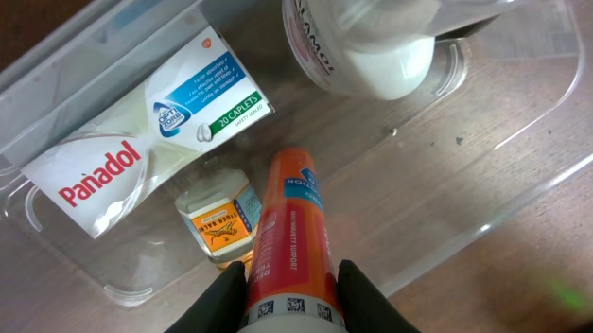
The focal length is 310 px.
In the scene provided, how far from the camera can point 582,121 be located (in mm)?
225

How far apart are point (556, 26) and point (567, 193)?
16.8 centimetres

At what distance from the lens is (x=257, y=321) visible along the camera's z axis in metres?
0.069

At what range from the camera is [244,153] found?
0.199m

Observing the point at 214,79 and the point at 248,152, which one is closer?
the point at 214,79

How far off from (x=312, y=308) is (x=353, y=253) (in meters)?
0.171

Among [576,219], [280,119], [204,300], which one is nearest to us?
[204,300]

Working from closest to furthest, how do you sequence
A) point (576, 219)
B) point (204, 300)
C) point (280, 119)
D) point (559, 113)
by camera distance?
point (204, 300) < point (280, 119) < point (559, 113) < point (576, 219)

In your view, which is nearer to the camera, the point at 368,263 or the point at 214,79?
the point at 214,79

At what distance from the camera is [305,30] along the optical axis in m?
0.115

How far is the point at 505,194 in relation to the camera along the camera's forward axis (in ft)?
0.771

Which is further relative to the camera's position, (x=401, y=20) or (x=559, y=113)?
(x=559, y=113)

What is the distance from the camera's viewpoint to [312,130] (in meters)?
0.200

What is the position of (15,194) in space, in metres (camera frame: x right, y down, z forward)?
(-0.174, 0.017, 0.187)

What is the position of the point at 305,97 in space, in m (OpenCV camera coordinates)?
(0.005, -0.043, 0.193)

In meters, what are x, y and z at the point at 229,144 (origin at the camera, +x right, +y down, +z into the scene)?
(-0.043, -0.014, 0.195)

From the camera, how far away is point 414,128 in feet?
0.685

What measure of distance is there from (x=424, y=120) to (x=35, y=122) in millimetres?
222

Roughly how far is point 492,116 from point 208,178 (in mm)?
197

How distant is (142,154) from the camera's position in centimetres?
15.3

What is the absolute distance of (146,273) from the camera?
21.5 centimetres

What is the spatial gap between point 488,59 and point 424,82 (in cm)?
4.6

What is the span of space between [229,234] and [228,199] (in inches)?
0.77
